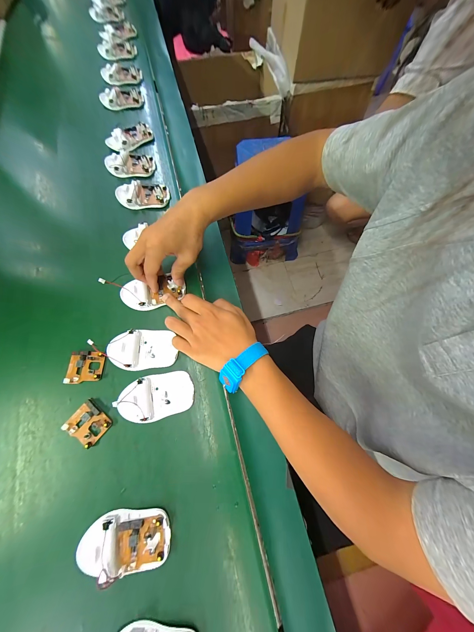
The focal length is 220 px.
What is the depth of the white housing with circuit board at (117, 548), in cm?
24.5
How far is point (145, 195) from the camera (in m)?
0.40
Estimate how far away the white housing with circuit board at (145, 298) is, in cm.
34.4
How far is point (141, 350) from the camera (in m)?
0.30
